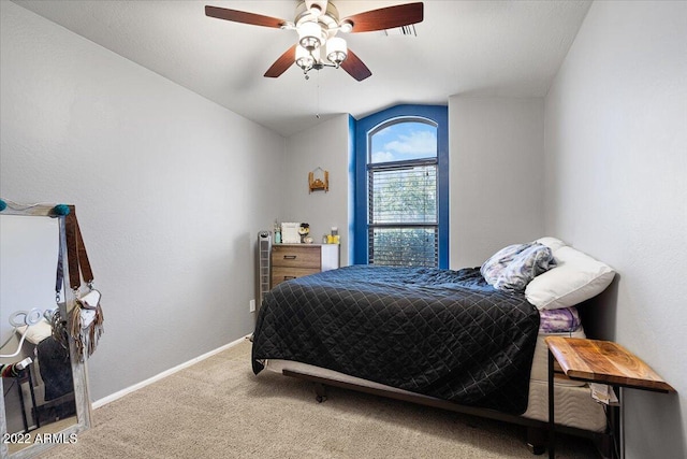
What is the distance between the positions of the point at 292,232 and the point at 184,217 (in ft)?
4.38

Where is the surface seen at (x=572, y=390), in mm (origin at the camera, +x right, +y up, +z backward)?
(1086, -763, -1502)

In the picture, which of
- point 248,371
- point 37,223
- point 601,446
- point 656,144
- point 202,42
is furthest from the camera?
point 248,371

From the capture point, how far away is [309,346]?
2076 millimetres

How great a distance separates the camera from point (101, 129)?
2.12m

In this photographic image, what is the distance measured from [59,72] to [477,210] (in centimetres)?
349

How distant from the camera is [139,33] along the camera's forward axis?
2.05m

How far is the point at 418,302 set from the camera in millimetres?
1811

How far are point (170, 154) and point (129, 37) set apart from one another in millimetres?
840

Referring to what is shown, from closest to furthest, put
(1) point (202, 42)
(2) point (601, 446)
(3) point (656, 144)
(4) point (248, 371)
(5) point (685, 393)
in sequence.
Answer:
(5) point (685, 393), (3) point (656, 144), (2) point (601, 446), (1) point (202, 42), (4) point (248, 371)

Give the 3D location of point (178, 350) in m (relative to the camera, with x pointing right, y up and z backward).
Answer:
(-1.39, -1.03, -2.68)

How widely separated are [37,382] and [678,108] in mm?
3024

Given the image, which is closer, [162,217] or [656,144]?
[656,144]

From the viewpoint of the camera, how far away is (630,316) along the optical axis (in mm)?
1351

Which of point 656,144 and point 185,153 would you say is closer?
point 656,144

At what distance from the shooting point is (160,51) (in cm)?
223

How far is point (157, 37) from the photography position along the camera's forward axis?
2.10 m

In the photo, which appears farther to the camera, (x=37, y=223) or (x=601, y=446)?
(x=37, y=223)

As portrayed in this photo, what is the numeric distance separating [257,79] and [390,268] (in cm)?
211

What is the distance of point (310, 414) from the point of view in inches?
77.2

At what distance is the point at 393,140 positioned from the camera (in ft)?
13.1

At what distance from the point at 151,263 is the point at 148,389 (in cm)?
91

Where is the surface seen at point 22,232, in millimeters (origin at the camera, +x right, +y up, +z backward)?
(-1724, -17, -1699)
